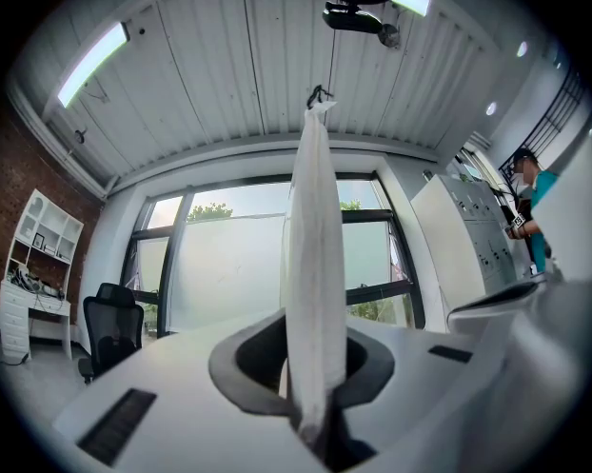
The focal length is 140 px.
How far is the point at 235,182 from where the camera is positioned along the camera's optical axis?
1.747 meters

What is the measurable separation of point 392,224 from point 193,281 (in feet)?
7.203

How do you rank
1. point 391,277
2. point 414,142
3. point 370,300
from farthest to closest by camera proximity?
1. point 414,142
2. point 391,277
3. point 370,300

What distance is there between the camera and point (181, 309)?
1140 millimetres

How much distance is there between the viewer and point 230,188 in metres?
1.737

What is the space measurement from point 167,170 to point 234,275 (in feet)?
5.931

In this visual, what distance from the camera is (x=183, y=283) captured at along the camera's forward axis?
4.095ft

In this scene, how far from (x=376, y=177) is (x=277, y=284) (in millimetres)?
1756

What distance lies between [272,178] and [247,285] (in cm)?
130.5

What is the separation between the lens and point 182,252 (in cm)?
138.5

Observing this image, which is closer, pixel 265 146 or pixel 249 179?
pixel 265 146

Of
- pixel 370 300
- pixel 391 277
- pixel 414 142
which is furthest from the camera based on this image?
pixel 414 142

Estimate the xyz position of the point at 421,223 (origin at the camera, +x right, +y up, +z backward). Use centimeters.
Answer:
(113.6, 11.9, -106.0)

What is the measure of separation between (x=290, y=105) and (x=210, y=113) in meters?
0.888

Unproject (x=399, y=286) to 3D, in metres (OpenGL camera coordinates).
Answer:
(0.946, -0.463, -1.112)

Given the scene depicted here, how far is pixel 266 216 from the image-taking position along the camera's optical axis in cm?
153.1

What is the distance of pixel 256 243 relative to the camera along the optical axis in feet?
4.618

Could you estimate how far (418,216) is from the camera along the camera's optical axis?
1.089 metres

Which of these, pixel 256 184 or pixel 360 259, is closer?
pixel 360 259

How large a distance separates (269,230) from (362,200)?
1.158 meters

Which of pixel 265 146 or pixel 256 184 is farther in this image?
pixel 256 184

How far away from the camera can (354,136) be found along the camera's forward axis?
1474mm

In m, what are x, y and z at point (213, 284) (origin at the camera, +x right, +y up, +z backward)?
(-0.804, -0.469, -1.247)
